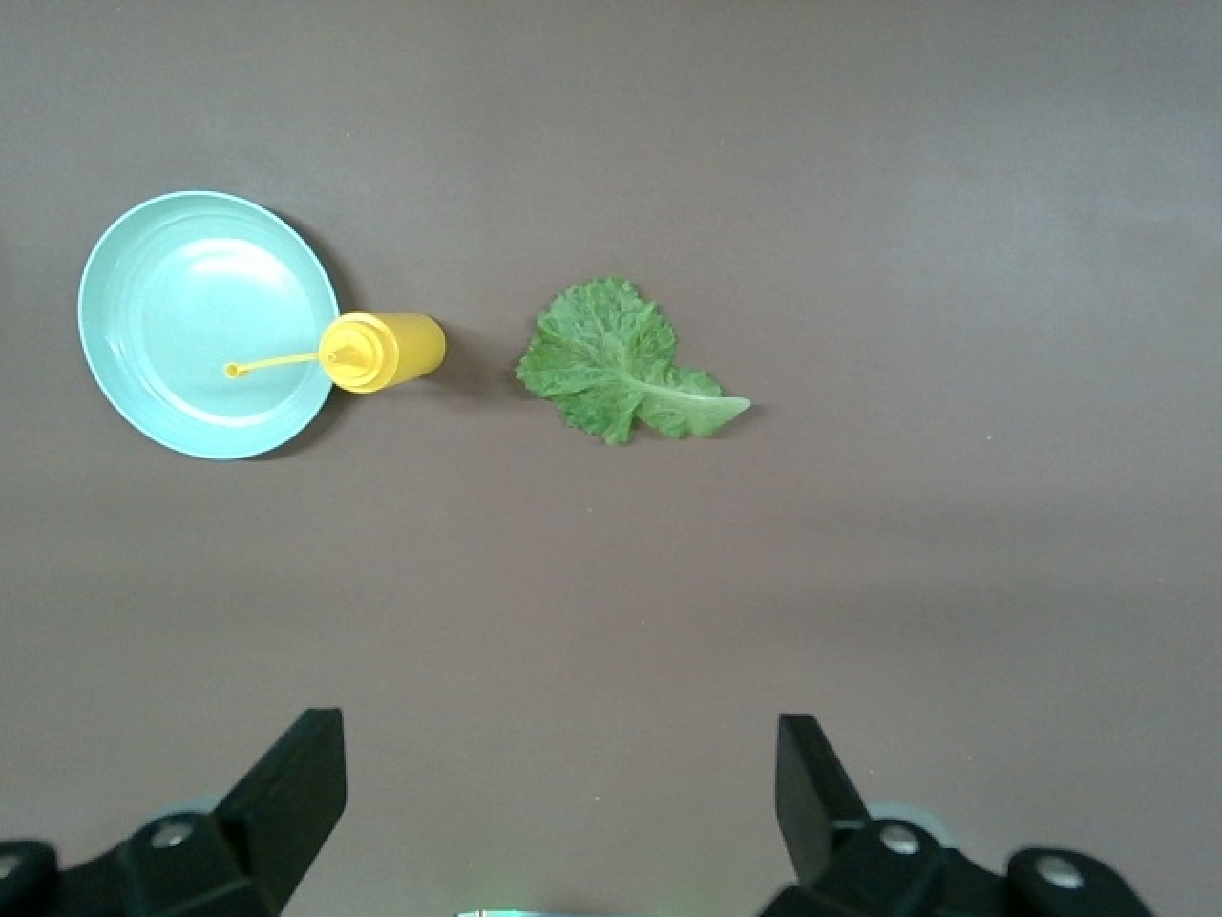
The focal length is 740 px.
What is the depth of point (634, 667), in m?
0.627
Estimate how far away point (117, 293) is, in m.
0.560
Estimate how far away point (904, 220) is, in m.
0.556
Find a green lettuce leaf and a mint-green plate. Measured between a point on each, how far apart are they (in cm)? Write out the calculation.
Green lettuce leaf: pixel (600, 354), depth ≈ 56.1 cm
Mint-green plate: pixel (201, 281), depth ≈ 56.5 cm
Offset in the image plane ≈ 31.3 cm
Depth offset = 56.5 − 56.1 = 0.4 cm
Distance = √(offset in the image plane² + depth offset²) = √(31.3² + 0.4²) = 31.3 cm
